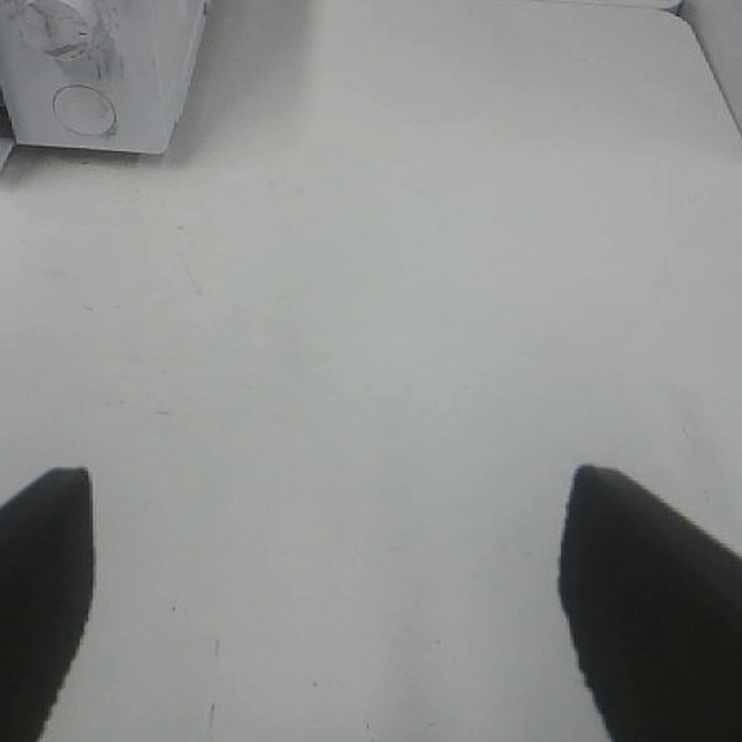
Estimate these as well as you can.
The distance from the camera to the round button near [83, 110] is 49.1 cm.
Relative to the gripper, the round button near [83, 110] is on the left.
